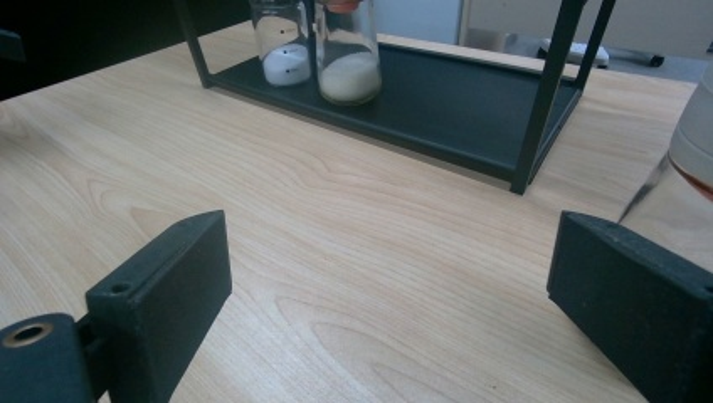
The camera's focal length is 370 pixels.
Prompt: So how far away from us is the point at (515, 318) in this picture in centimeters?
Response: About 18.9 cm

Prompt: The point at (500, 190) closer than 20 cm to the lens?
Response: No

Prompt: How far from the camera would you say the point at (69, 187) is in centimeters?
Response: About 30.6 cm

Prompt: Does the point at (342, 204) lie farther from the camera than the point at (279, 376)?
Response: Yes

